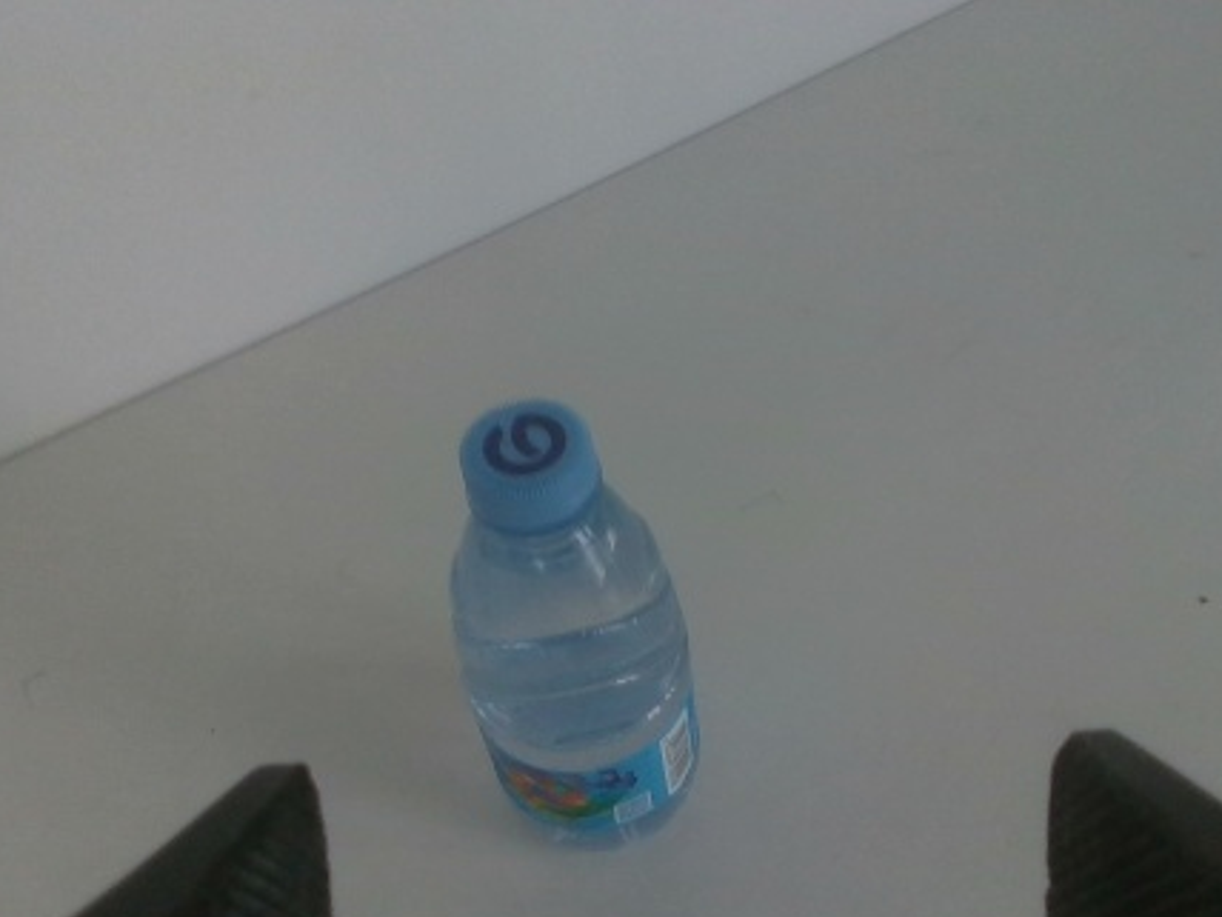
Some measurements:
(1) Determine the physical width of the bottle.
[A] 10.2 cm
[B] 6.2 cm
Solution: B
